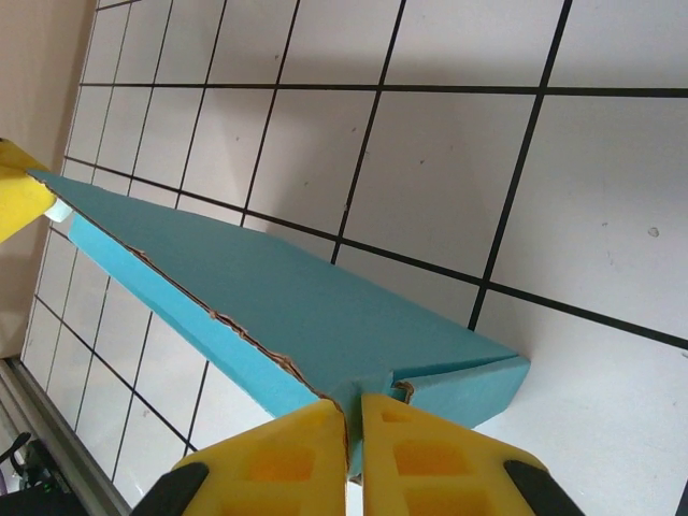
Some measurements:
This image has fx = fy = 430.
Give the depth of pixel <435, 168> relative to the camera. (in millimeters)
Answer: 241 millimeters
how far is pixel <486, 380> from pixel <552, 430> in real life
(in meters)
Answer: 0.068 meters
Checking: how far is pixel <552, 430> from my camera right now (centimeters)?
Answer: 19.3 centimeters
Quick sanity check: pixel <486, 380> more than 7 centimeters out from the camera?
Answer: yes
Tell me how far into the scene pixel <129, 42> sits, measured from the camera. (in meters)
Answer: 0.495 meters
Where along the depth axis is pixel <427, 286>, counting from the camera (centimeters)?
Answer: 23.7 centimeters
